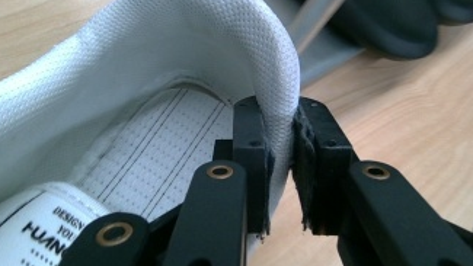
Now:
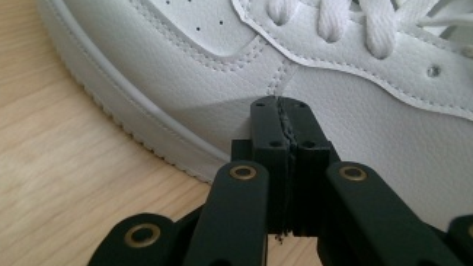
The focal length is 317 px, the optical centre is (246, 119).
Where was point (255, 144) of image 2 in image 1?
on the gripper
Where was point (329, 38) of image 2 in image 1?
out of view
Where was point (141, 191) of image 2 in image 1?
out of view
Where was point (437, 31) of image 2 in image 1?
out of view
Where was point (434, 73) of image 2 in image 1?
out of view
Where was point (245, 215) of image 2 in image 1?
on the gripper
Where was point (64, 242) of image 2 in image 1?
out of view
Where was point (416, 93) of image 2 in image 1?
out of view
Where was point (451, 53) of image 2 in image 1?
out of view
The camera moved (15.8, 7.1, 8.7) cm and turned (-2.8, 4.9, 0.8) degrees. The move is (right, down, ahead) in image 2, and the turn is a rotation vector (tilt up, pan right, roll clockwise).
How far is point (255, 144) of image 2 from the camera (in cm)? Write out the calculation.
In image 1: it moves with the camera, so can't triangulate
Depth by eye ≈ 8.1 cm
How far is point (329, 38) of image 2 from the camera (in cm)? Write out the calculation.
In image 1: out of view, so can't triangulate
Depth by eye ≈ 10.5 cm
